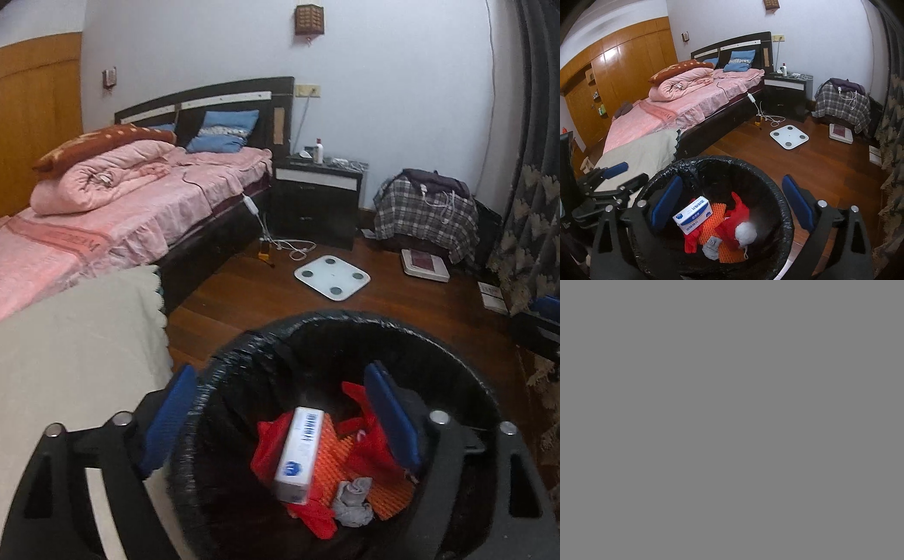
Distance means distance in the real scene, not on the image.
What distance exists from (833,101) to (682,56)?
10.907 feet

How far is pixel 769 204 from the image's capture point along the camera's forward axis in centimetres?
23.4

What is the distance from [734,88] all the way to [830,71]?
110.3cm

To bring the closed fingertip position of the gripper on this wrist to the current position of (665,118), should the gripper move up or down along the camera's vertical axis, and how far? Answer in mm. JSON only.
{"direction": "up", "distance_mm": 206}

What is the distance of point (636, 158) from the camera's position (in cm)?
42.4

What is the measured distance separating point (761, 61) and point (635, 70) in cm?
290.5

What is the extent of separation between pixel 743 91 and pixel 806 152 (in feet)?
2.847

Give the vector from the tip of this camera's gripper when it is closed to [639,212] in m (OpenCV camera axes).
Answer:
(-0.065, 0.013, -0.066)

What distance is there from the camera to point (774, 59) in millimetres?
1395

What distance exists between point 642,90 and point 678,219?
3437 millimetres

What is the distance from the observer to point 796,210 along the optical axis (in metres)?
0.092

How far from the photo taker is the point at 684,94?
1.196 meters

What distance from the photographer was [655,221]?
69mm

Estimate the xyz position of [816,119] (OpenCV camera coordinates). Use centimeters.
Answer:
(97.9, -25.3, 128.9)

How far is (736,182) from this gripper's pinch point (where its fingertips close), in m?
0.199

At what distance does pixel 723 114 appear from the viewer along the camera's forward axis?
1.220 metres

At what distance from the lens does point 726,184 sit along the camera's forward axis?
0.342 m

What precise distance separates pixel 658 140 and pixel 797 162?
2.953ft

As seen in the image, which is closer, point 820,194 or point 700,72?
point 820,194

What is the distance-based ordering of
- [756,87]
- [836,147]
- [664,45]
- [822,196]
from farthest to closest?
1. [664,45]
2. [756,87]
3. [836,147]
4. [822,196]

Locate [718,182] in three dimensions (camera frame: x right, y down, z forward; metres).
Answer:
(-0.038, 0.113, 0.345)

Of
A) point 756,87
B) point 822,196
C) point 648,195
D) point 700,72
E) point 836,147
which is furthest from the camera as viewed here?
point 756,87

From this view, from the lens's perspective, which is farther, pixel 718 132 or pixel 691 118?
pixel 718 132

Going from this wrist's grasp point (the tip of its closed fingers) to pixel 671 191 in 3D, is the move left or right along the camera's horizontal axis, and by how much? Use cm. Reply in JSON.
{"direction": "left", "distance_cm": 5.4}

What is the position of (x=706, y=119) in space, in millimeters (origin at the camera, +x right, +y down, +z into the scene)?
(-222, -190, 1125)

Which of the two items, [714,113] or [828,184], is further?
[714,113]

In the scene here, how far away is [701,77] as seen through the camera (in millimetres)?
1335
